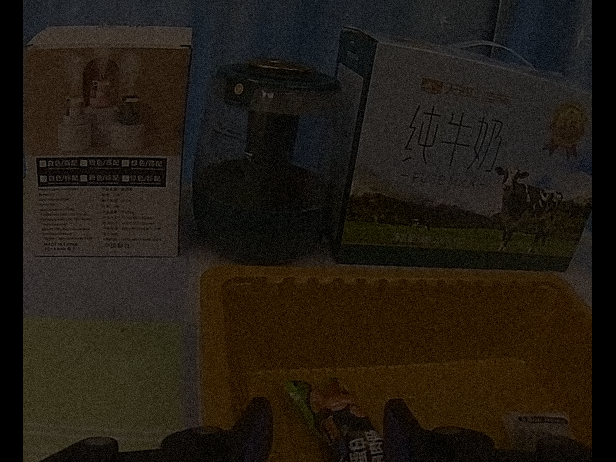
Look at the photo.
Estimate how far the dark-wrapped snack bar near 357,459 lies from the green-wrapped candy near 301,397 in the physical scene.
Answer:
~6.0 cm.
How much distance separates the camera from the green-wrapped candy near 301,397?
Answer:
~27.5 cm.
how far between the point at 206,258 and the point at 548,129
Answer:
~33.5 cm.
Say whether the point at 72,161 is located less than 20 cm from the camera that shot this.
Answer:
Nope.
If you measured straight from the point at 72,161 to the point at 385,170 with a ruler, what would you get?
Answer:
~25.9 cm.
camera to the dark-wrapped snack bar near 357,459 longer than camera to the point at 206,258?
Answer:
Nope.
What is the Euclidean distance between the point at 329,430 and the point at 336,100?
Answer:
~26.1 cm.
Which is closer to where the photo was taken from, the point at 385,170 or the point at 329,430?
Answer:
The point at 329,430.
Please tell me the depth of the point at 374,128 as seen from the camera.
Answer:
~39.6 cm.
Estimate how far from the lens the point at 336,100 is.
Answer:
~39.6 cm.
